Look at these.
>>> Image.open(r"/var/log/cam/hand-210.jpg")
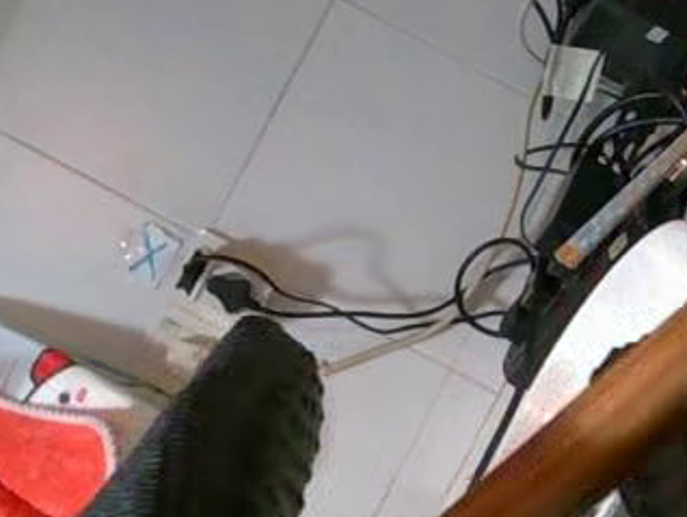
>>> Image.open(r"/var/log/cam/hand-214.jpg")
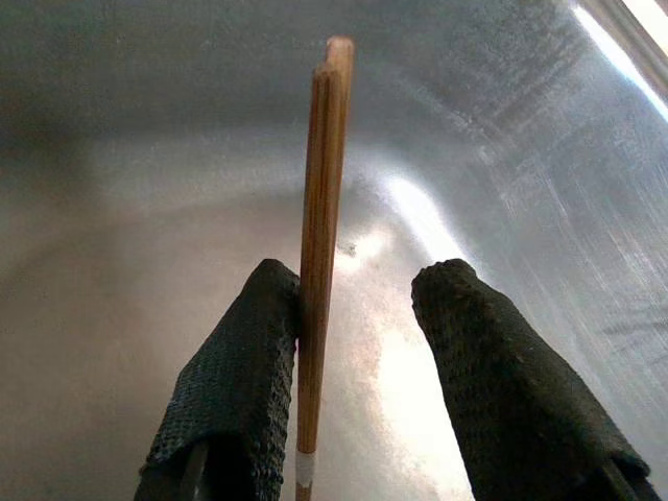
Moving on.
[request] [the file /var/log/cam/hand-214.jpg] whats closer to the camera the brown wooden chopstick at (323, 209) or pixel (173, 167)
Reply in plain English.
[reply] The brown wooden chopstick at (323, 209), it seems.
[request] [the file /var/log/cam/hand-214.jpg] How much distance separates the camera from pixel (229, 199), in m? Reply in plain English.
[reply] The depth is 0.269 m.
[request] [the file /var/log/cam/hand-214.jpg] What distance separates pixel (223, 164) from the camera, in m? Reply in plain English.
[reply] I'd estimate 0.260 m.
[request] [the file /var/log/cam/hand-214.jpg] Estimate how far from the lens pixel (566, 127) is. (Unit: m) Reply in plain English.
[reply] Close to 0.251 m.
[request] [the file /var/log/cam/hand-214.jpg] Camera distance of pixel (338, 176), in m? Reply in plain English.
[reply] 0.077 m, roughly.
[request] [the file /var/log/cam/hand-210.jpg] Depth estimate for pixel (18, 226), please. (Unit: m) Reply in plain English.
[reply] It's 0.904 m away.
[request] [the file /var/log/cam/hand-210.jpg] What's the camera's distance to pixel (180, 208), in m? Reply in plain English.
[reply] 0.899 m or so.
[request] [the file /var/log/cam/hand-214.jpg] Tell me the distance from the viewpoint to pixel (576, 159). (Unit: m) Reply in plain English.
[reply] Estimated at 0.253 m.
